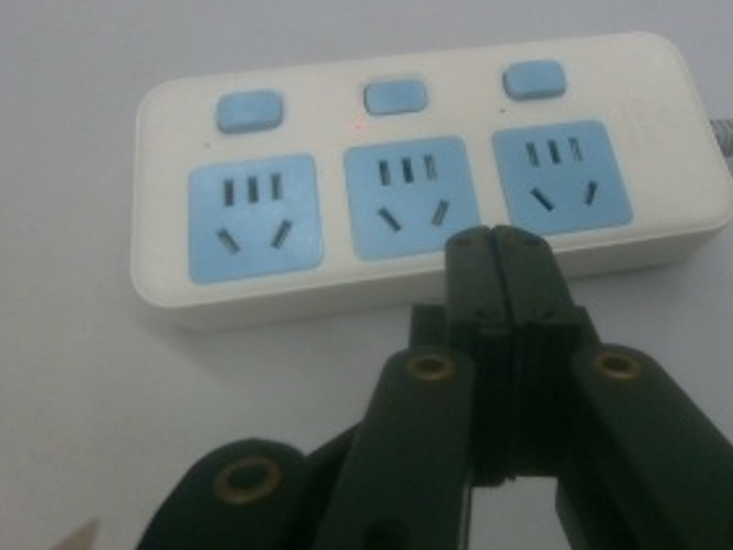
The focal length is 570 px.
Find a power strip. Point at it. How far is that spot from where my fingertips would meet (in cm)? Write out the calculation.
Where the fingertips would meet: pixel (486, 268), depth ~ 11.2 cm
Power strip: pixel (318, 168), depth ~ 15.7 cm
Ahead = object depth - fingertip depth = 15.7 - 11.2 = 4.5 cm
Right of the fingertips ~ -4.3 cm
Down from the fingertips ~ -2.5 cm
Straight-line distance = sqrt(ahead**2 + right**2 + down**2) = sqrt(4.5**2 + (-4.3)**2 + (-2.5)**2) = 6.7 cm
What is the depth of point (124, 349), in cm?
16.4
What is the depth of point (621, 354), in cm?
7.4
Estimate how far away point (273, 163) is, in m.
0.156
